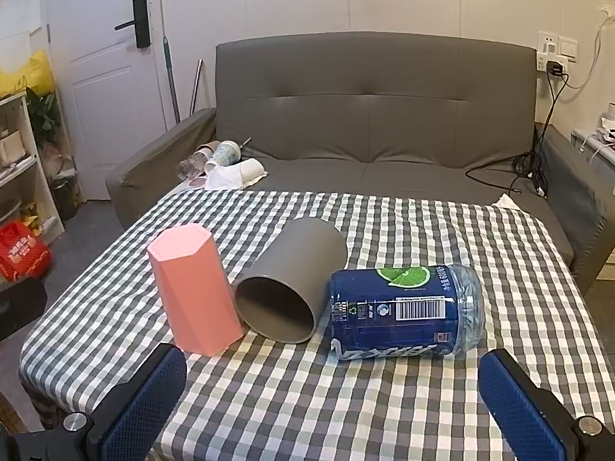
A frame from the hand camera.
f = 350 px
What would you say the width of the blue bottle is? A rough figure will do.
It's about 66 millimetres across.

Let me know the depth of the blue bottle. A rough figure will do.
235 millimetres, roughly.

The grey cup — depth? A rough figure will do.
Its depth is about 311 millimetres.

